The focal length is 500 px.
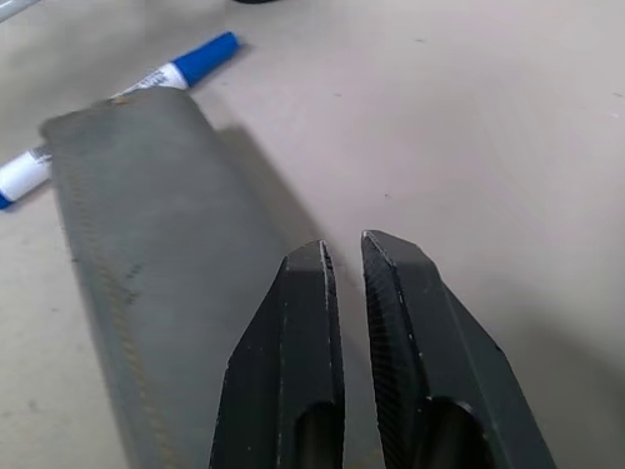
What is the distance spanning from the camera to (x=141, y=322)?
12.5 centimetres

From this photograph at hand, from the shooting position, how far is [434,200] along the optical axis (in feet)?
0.517

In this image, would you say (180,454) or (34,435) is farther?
(34,435)

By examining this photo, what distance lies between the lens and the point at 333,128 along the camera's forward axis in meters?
0.185

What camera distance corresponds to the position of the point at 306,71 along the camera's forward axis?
0.205 meters

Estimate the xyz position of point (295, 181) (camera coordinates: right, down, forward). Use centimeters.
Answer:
(-0.6, -1.9, 17.5)

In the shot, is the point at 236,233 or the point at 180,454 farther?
the point at 236,233

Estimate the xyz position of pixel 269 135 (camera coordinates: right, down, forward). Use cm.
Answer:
(-1.7, -3.8, 19.1)

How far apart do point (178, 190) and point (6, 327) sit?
7.7cm

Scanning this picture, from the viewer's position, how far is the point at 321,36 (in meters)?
0.215

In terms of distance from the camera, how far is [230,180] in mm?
160

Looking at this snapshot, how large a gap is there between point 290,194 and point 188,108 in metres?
0.051

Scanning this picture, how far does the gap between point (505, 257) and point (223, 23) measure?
174 mm

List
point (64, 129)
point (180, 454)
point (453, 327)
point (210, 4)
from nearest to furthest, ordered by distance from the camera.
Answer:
point (453, 327)
point (180, 454)
point (64, 129)
point (210, 4)

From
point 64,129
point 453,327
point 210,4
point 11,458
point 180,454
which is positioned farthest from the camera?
point 210,4

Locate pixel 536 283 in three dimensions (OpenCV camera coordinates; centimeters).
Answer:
(6.1, 1.3, 13.6)

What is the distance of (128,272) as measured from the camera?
13.7cm

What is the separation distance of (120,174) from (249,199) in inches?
1.78

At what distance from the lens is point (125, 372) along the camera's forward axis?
0.119 m

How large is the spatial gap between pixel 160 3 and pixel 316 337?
0.798 ft

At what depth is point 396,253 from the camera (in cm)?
8.4

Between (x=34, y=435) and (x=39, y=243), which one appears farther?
(x=39, y=243)
